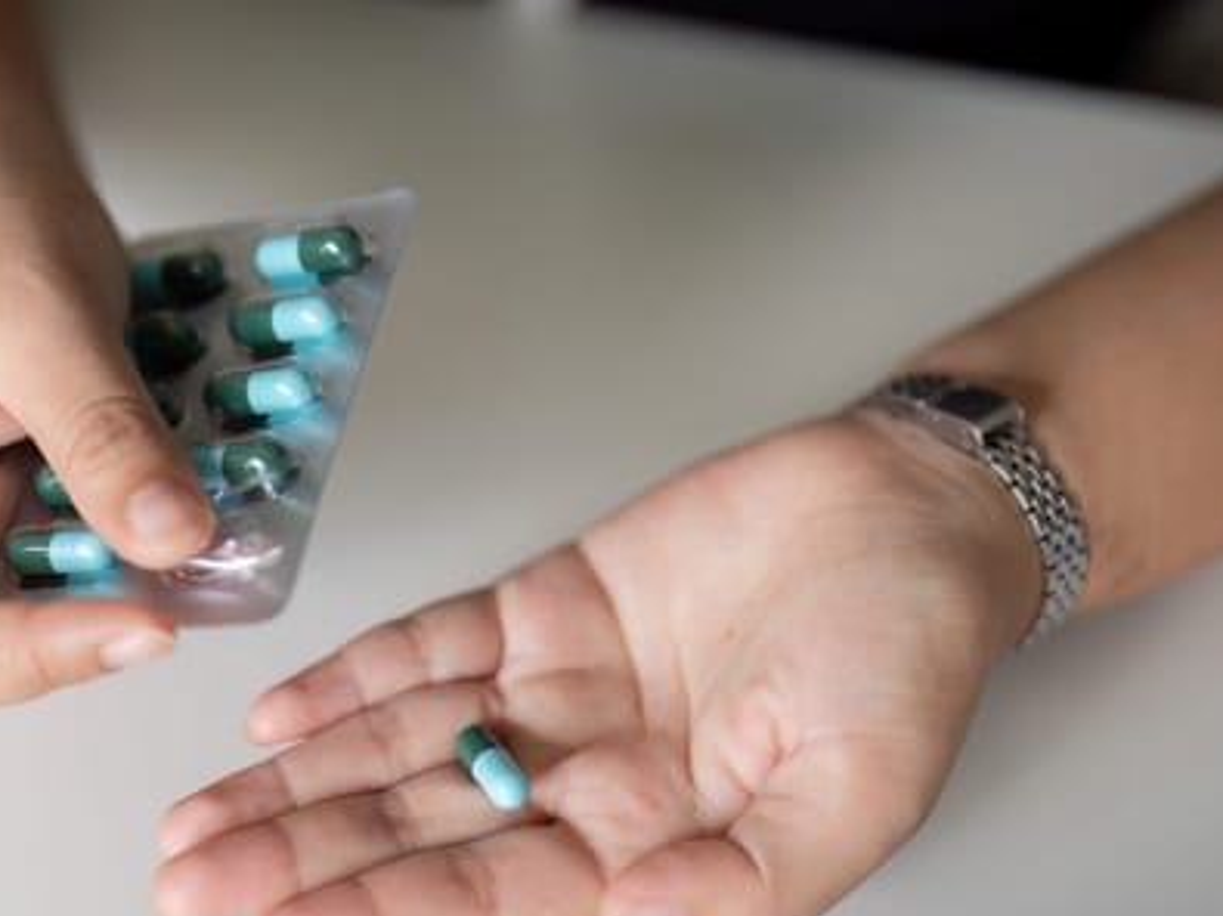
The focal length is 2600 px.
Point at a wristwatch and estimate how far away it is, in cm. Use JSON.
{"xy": [1010, 465], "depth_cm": 49.9}
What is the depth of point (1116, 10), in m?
0.662
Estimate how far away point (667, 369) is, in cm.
55.9
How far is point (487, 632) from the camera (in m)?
0.484
